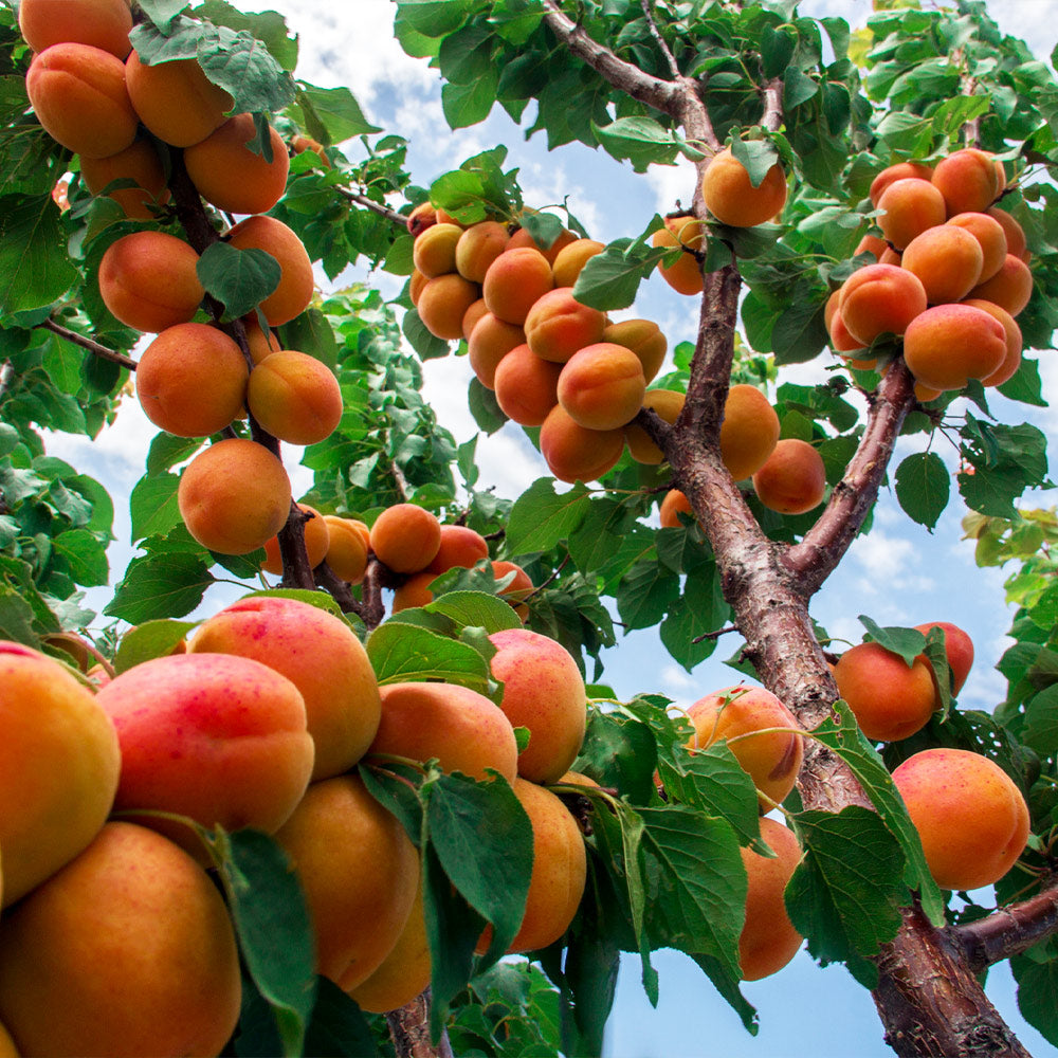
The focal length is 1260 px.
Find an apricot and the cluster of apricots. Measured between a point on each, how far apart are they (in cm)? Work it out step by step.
Apricot: at (211, 741), depth ≈ 29.1 cm
Cluster of apricots: at (938, 276), depth ≈ 61.9 cm
Gap across the image ≈ 32.6 cm
Depth gap = 61.9 − 29.1 = 32.8 cm
Straight-line distance = √(gap across the image² + depth gap²) = √(32.6² + 32.8²) = 46.2 cm
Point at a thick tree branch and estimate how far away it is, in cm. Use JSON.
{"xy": [854, 486], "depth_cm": 56.8}
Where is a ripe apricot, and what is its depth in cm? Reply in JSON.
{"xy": [768, 905], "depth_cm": 40.7}
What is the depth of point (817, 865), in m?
0.38
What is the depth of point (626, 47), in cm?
71.5
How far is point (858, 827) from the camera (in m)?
0.38
